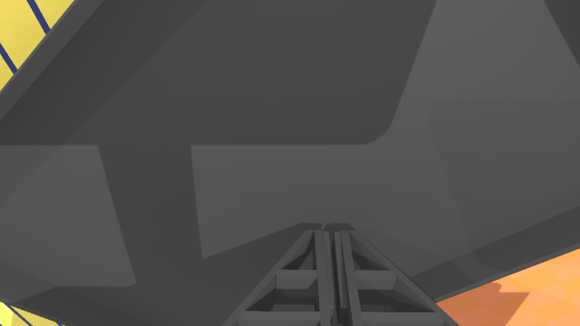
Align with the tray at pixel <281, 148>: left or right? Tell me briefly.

Measured against the claw, the tray at pixel <281, 148> lies left.

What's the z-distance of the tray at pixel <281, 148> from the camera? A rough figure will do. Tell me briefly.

From the viewpoint of this photo, the tray at pixel <281, 148> is 9 centimeters away.

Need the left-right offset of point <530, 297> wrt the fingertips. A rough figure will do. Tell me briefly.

Taken left-right from the claw, point <530, 297> is located 6 centimeters to the right.

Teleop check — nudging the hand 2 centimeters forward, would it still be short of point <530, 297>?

nope

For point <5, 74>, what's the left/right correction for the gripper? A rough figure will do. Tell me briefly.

Measured left/right from the fingertips, point <5, 74> sits 6 centimeters to the left.

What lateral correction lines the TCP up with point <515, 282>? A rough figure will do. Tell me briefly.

The left/right gap between the gripper fingers and point <515, 282> measures 5 centimeters to the right.

